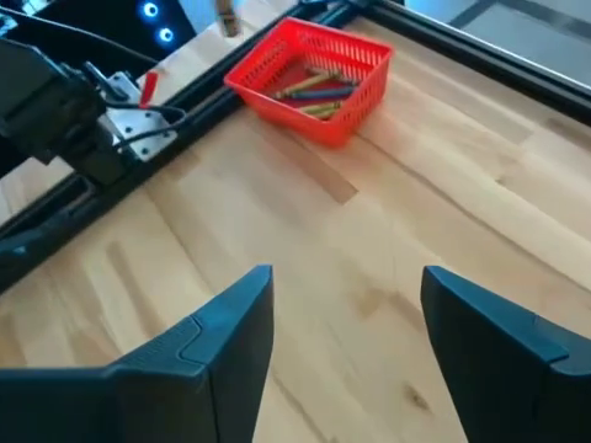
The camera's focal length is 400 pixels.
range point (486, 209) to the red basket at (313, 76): 25.9 cm
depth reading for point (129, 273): 42.0 cm
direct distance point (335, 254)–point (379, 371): 10.7 cm
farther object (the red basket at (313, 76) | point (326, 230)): The red basket at (313, 76)
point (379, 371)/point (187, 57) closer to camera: Point (379, 371)
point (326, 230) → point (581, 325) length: 21.2 cm
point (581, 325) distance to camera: 26.8 cm
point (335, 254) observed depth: 35.7 cm
